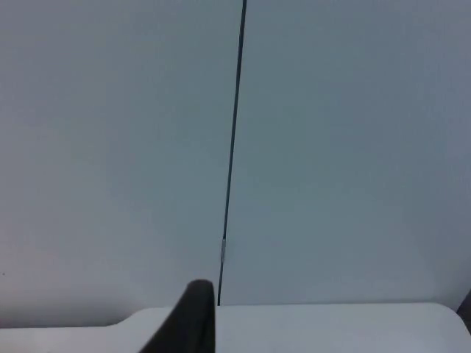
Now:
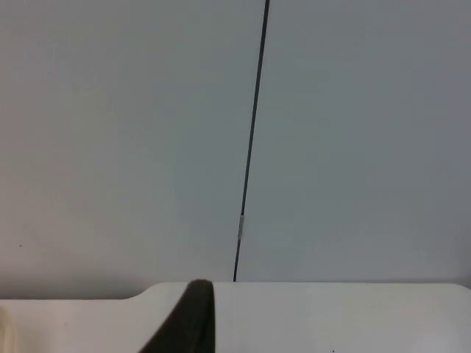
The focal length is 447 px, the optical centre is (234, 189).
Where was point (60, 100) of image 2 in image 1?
[44, 130]
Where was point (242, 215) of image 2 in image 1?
[224, 239]
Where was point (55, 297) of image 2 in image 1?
[39, 325]
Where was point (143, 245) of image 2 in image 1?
[127, 270]
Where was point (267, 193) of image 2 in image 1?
[248, 216]
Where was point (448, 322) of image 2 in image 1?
[429, 341]
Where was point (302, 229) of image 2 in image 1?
[284, 251]
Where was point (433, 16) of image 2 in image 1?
[398, 49]
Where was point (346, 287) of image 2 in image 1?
[329, 308]
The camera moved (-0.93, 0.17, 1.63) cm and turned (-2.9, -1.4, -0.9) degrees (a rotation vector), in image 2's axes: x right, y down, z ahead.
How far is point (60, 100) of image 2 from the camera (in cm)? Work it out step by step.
Match in image 1: (44, 130)
Lens distortion: small
Without the rotation = (44, 130) rotated by (2.9, 1.4, 0.9) degrees = (56, 105)
Parallax in y = 105 - 100 = 5 px, too small to triangulate
Depth by eye ≈ 45.6 cm
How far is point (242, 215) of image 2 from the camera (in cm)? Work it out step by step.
Match in image 1: (224, 239)
Lens distortion: small
Without the rotation = (224, 239) rotated by (2.9, 1.4, 0.9) degrees = (234, 216)
Parallax in x = 234 - 242 = -8 px, too small to triangulate
Depth by eye ≈ 58.4 cm
